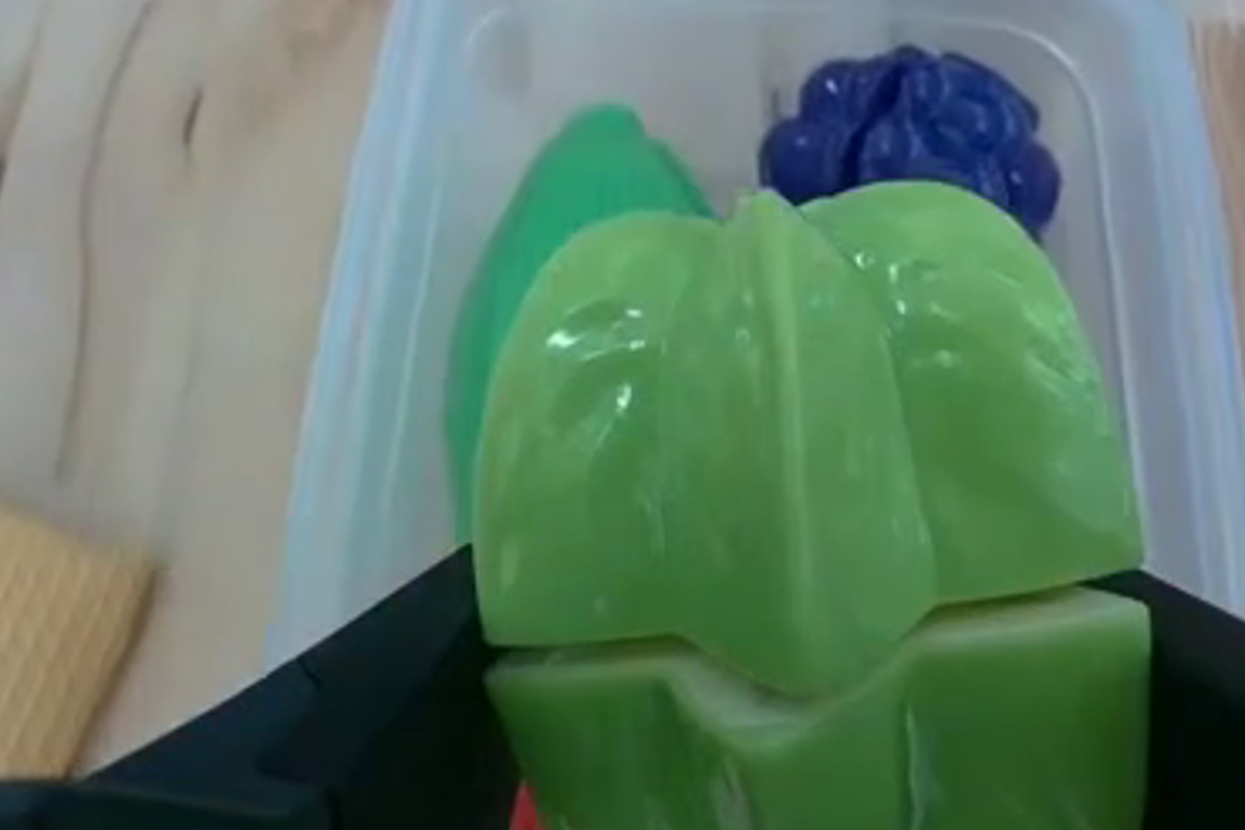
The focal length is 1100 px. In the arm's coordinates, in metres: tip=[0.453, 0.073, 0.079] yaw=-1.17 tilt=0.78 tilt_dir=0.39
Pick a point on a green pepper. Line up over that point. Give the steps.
Green pepper: pixel (808, 544)
Going straight down, the gripper lands at: (756, 570)
Offset right in the picture ≈ 0.000 m
Offset up in the picture ≈ -0.008 m (as if seen from straight overhead; perspective puts the point's pixel above the landing spot)
Picture right, in the arm's axes = (cos(yaw), sin(yaw)) = (cos(-1.17), sin(-1.17)) = (0.390, -0.921)
Picture up, in the arm's axes = (-sin(yaw), cos(yaw)) = (0.921, 0.390)
Move = offset right · picture right + offset up · picture up = 0.000 · (0.390, -0.921) + (-0.008) · (0.921, 0.390) = (-0.007, -0.003) m
Goal = tip + move = (0.453, 0.073) + (-0.007, -0.003) = (0.446, 0.070) m
Distance to move = √((-0.007)² + (-0.003)²) = 0.008 m
Already lined up (within 0.02 m)? 0.008 < 0.02, so yes
